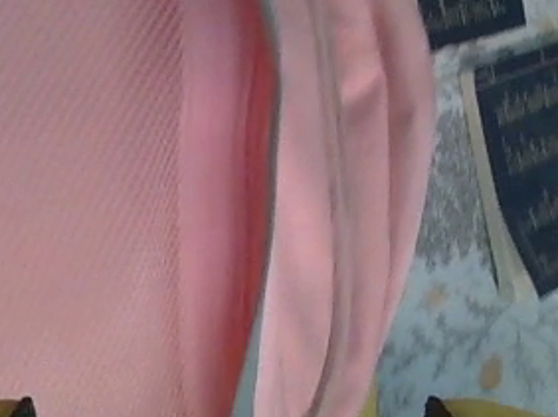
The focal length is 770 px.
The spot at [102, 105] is 10.1 centimeters above the table.
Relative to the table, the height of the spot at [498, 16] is 2.2 centimeters.
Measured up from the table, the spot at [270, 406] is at 11.6 centimeters.
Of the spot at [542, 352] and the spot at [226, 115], the spot at [542, 352] is lower.
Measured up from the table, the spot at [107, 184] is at 10.2 centimeters.
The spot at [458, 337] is 0.0 centimeters above the table.
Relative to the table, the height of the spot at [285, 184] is 11.4 centimeters.
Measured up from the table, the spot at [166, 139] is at 10.4 centimeters.
